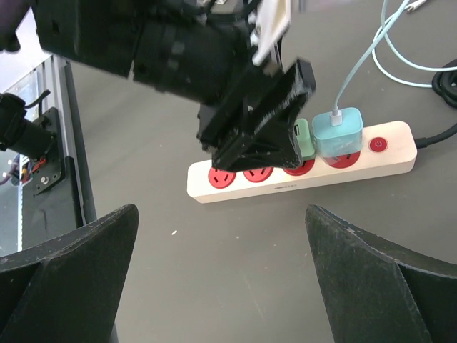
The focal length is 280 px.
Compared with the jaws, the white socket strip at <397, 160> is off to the right.
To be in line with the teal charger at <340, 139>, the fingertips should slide 10.6 centimeters right.
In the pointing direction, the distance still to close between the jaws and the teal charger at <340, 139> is 10.6 centimeters.
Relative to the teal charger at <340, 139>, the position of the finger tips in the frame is lower.
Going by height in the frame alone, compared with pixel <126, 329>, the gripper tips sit higher.
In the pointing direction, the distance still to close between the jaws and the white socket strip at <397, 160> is 9.9 centimeters.
